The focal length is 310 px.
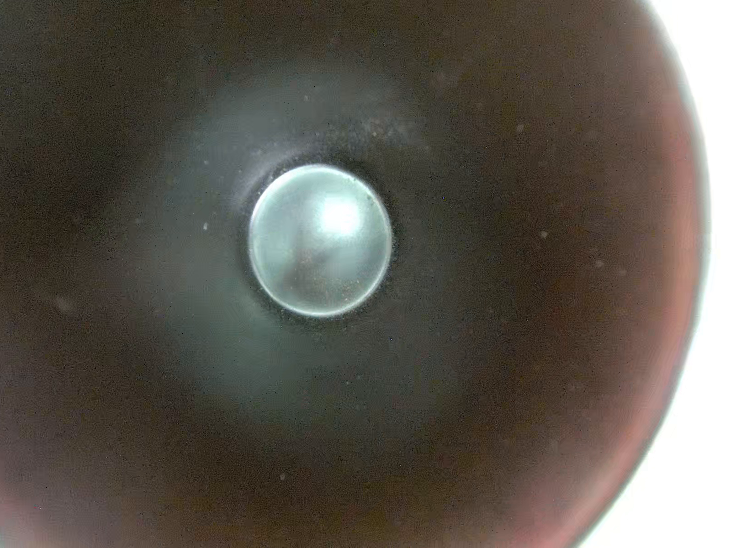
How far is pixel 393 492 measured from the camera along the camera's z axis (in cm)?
6.9

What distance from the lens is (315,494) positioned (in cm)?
6.1

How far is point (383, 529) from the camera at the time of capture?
0.181ft

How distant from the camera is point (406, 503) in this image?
0.217 feet

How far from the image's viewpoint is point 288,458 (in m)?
0.067

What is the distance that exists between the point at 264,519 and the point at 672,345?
0.067m

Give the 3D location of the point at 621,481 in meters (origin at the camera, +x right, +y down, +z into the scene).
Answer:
(0.032, 0.024, 0.041)

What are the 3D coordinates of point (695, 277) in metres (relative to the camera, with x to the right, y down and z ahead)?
(0.042, 0.000, 0.042)

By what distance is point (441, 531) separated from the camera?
0.051 meters

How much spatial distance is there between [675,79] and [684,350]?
0.033 metres

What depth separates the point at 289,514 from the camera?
0.063m

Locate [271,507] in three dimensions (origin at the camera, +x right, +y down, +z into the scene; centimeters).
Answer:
(-1.8, 4.0, 5.7)

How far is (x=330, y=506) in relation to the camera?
0.192ft

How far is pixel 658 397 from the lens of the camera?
40 millimetres
